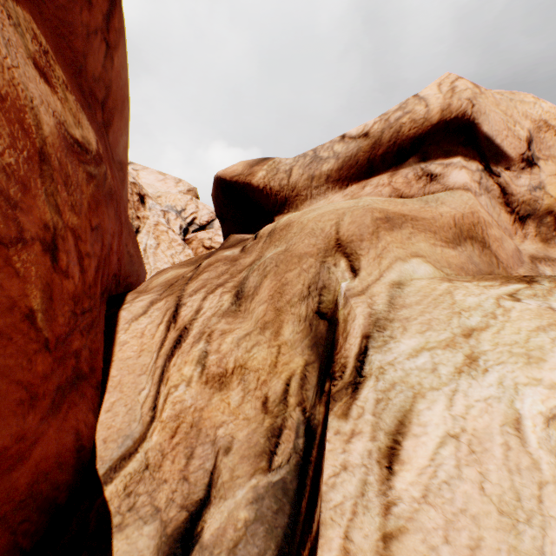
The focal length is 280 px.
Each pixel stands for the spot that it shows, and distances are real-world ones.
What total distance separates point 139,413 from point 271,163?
18.8 ft

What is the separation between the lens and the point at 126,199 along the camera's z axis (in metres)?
8.09

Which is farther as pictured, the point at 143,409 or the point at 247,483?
the point at 143,409

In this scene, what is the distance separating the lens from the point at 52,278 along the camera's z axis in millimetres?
3158

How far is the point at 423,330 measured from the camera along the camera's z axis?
117 inches

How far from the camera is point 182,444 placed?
12.6ft

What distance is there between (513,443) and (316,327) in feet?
7.65

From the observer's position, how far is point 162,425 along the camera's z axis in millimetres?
3941

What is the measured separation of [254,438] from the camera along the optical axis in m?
3.69

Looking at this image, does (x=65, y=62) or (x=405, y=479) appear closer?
(x=405, y=479)

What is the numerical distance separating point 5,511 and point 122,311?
3.03 metres

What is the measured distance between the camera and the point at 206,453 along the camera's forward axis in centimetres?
383

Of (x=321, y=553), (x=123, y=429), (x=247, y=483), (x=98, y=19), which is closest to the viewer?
(x=321, y=553)

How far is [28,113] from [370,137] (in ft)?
19.3

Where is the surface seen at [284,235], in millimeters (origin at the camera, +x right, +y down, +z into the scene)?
(123, -795, 5242)

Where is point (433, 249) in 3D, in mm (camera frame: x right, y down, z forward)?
(2430, -442, 4355)

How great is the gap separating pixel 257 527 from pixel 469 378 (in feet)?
9.05

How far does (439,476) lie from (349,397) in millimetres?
897

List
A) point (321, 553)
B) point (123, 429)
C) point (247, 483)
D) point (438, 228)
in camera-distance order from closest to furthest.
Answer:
point (321, 553) < point (247, 483) < point (123, 429) < point (438, 228)

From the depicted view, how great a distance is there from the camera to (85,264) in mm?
4004

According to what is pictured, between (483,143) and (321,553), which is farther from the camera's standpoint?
(483,143)

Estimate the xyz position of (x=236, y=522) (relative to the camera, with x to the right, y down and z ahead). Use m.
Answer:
(-0.47, 2.76, 3.13)

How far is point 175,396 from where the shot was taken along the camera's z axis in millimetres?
4047
